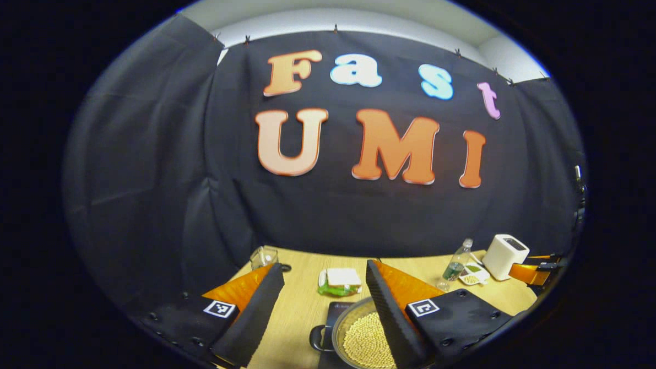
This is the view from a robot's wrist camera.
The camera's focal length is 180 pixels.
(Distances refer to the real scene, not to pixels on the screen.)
How far off is point (458, 256) from point (225, 185)? Reply in plain English.
The distance of point (225, 185) from point (458, 256) is about 0.993 m.

How far off is point (402, 137) from point (319, 170)? Reply in plain English.
The distance of point (319, 170) from point (402, 137) is about 0.370 m.

How far off is point (427, 218) from point (241, 227)? Reply in plain English.
The distance of point (241, 227) from point (427, 218) is about 0.891 m.

Find how much deeper point (225, 185) is than point (402, 137) in this image. Reply in plain English.
The difference in camera distance, point (225, 185) minus point (402, 137), is 0.114 m.

Please report the distance between the lens and point (458, 256). Reply in plain English.
The picture puts point (458, 256) at a depth of 0.373 m.

Quick one: depth of point (372, 214)? Reply in plain English.
In camera coordinates, point (372, 214) has a depth of 0.704 m.

How far away does point (427, 218) sit from the point where this was shot? Reply in plain English.
Looking through the camera, point (427, 218) is about 0.681 m away.

